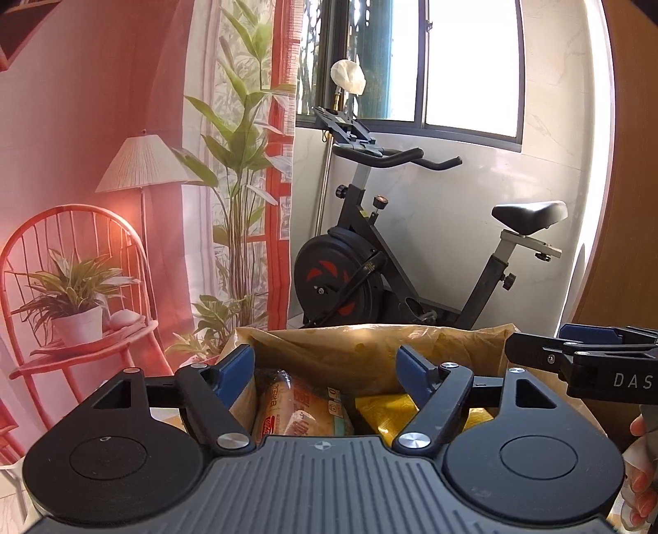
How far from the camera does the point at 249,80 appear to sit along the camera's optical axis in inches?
27.30

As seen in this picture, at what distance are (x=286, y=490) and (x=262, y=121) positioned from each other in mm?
894

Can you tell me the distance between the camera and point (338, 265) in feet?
3.948

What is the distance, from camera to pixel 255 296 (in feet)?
3.194

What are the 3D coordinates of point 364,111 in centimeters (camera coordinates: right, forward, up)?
(20.6, 141.4, 85.7)

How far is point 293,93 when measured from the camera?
0.814 m

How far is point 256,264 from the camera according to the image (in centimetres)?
94.0

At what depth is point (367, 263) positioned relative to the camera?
1.139 meters

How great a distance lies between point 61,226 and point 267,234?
1.980 ft

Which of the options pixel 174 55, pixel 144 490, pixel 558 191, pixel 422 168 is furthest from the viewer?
pixel 422 168

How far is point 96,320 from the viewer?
1.890 feet

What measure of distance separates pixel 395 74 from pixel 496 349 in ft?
4.778

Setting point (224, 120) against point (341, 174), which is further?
point (341, 174)

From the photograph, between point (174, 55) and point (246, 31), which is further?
point (246, 31)

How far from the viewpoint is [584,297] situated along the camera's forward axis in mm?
430

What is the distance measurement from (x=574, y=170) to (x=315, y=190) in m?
1.093

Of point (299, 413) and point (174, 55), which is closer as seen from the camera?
point (299, 413)

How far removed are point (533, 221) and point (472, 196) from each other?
47.8 centimetres

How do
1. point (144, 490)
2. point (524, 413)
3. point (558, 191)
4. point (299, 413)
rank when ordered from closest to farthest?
point (144, 490) → point (524, 413) → point (299, 413) → point (558, 191)

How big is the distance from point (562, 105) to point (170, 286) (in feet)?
4.527

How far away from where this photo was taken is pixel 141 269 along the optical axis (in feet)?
2.122

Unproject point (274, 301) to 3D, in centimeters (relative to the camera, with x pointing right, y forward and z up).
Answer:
(-17.1, 104.0, -7.9)

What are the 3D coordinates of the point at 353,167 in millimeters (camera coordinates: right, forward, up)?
(132, 1340, 504)
